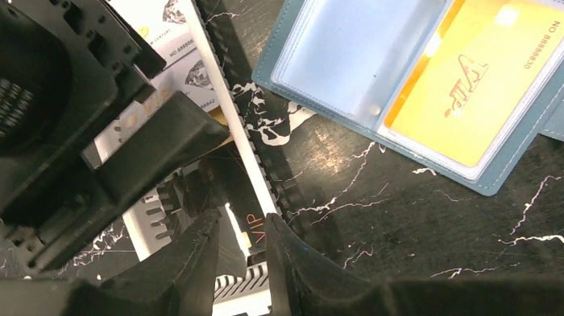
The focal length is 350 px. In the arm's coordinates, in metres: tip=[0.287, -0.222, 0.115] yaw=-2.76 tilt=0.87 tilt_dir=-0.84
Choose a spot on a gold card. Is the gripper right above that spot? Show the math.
Gold card: at (499, 34)
Where the gripper would land: (295, 194)
Offset right in the picture ~ 0.112 m
Offset up in the picture ~ 0.091 m
Picture right, in the arm's axes = (cos(yaw), sin(yaw)) = (cos(-2.76), sin(-2.76)) = (-0.928, -0.372)
Picture up, in the arm's axes = (-sin(yaw), cos(yaw)) = (0.372, -0.928)
Move = offset right * picture right + offset up * picture up = 0.112 * (-0.928, -0.372) + 0.091 * (0.372, -0.928) = (-0.070, -0.126) m
New position = tip + move = (0.287, -0.222) + (-0.070, -0.126) = (0.217, -0.348) m
Distance to move = sqrt((-0.070)**2 + (-0.126)**2) = 0.144 m
Lined up (within 0.02 m)? 0.144 >= 0.02, so no
